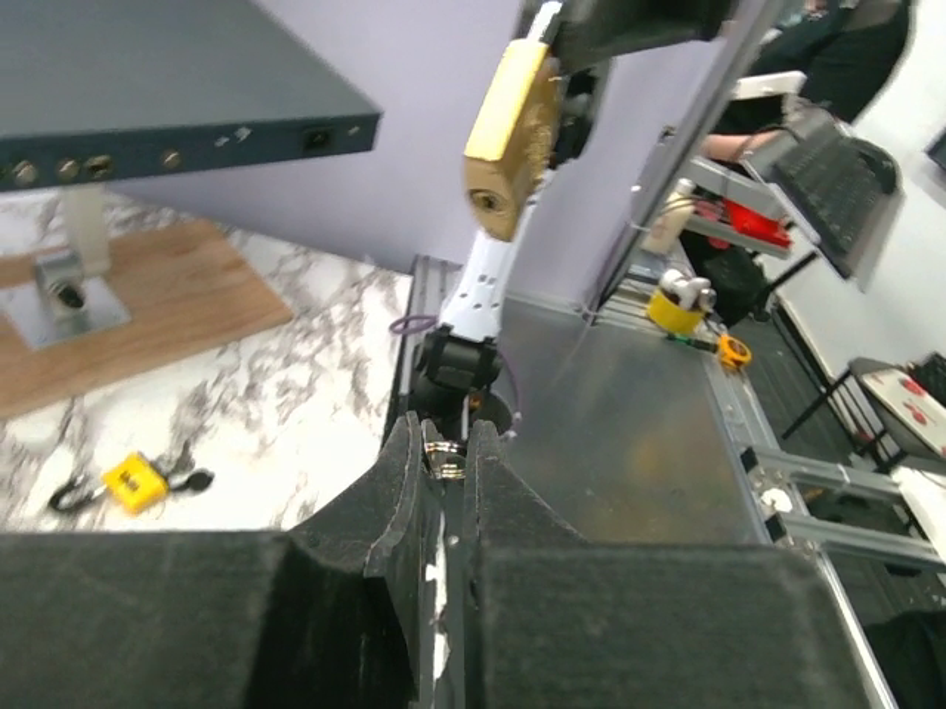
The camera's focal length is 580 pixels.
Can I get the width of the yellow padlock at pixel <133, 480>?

4.7 cm

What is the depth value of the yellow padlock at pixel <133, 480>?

51.9 cm

